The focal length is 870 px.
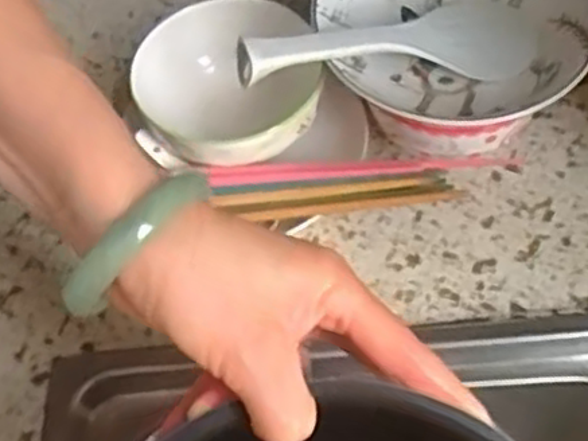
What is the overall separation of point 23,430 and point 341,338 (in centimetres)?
26.9

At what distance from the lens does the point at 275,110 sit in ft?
1.872

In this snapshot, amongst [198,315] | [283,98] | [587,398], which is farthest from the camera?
[283,98]

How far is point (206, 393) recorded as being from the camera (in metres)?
0.326

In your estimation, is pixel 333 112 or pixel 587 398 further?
pixel 333 112

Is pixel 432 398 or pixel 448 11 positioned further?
pixel 448 11

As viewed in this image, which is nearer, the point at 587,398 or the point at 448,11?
the point at 587,398

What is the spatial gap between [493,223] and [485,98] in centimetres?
8.2

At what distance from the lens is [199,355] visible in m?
0.300

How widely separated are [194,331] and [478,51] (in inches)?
12.93

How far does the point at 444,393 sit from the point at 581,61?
26.2cm

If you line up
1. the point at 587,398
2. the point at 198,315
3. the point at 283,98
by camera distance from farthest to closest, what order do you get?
the point at 283,98
the point at 587,398
the point at 198,315

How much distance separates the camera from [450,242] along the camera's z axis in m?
0.559

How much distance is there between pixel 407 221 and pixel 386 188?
4.3cm

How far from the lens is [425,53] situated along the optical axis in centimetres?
52.4

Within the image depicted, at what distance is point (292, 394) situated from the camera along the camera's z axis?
1.008 ft

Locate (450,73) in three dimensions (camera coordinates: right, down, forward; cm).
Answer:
(9.9, -9.3, 54.2)

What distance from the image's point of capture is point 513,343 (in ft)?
1.685

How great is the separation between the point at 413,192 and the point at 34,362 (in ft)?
0.837

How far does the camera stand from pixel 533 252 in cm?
54.7

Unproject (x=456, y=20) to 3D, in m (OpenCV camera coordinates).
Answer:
(0.109, -0.134, 0.574)

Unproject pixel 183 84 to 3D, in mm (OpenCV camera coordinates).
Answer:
(-75, -93, 592)

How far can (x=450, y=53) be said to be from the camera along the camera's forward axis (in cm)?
54.1
